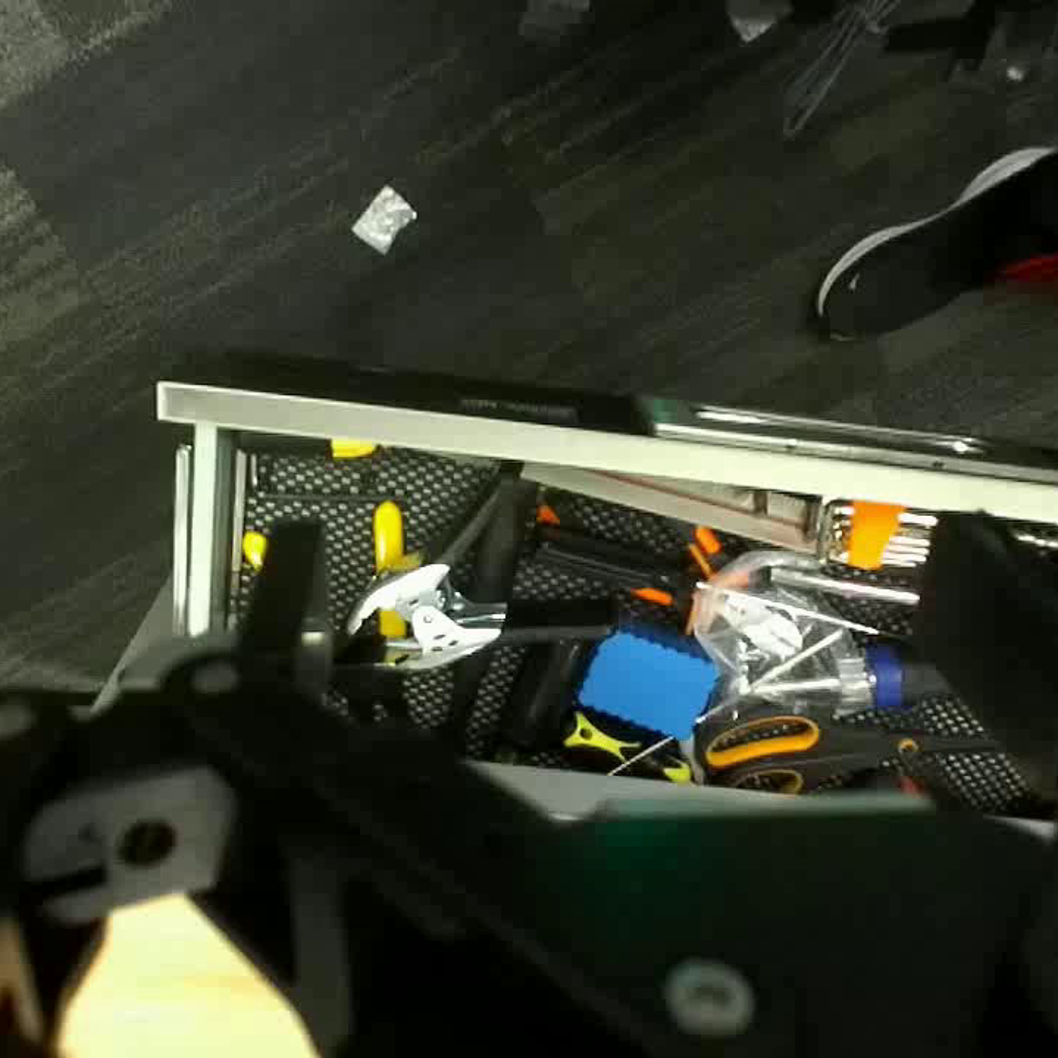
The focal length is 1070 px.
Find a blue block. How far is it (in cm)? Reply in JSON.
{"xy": [651, 673], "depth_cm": 55.0}
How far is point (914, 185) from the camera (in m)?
1.231
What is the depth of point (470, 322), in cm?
129.8
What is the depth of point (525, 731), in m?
0.578
